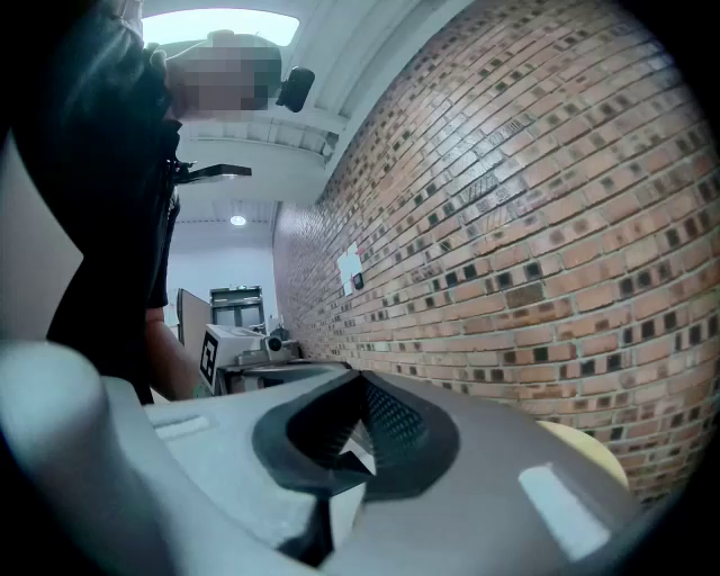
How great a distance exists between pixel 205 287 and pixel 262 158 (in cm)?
494.2

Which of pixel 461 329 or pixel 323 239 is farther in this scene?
pixel 323 239

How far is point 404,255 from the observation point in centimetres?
77.6

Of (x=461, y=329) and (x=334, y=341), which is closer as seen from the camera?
(x=461, y=329)

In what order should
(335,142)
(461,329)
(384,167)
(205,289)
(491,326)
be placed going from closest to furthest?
(491,326)
(461,329)
(384,167)
(335,142)
(205,289)

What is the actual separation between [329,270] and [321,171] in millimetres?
987

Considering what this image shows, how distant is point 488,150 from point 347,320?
1254mm

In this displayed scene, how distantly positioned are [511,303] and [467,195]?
0.394 meters

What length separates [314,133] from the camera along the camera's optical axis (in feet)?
4.141

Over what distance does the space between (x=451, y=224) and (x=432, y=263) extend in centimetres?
17.1

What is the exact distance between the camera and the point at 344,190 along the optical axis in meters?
1.213

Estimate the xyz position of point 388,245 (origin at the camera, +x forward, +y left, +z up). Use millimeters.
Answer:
(858, -139, 209)

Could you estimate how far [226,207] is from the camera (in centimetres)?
384.8

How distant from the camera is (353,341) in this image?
3.974 feet

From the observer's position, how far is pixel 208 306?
2017mm

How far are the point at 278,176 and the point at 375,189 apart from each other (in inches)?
41.69

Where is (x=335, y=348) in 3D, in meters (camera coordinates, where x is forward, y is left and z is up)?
(1.491, 0.237, -0.569)

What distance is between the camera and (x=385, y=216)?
0.864 metres

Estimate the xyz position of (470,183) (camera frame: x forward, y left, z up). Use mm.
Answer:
(486, -386, 362)

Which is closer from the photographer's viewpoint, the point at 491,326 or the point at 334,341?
the point at 491,326

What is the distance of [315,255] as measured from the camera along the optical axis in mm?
1775

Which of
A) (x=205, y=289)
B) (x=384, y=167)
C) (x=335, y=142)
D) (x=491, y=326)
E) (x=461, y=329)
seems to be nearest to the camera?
(x=491, y=326)

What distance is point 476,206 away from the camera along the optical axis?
48.5 cm
